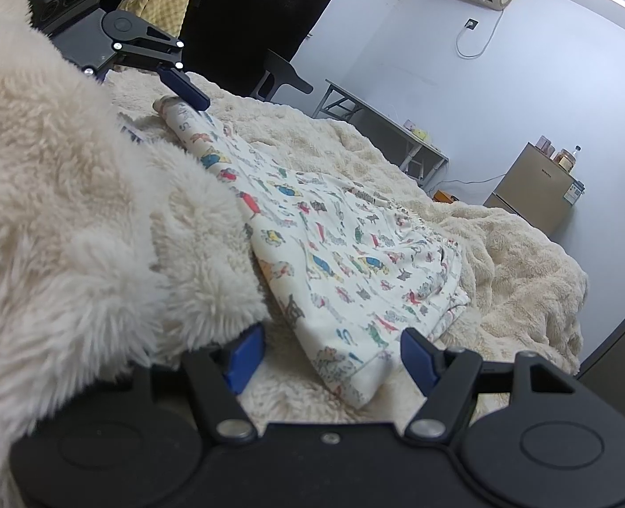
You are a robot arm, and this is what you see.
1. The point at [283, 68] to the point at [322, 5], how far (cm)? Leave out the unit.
102.0
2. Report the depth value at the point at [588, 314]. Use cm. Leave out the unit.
136.4
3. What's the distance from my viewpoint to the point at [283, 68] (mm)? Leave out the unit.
1563
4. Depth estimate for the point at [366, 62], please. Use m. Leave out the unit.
2.502
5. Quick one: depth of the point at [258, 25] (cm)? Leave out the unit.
185.1
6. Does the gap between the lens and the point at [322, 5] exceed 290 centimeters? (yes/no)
No
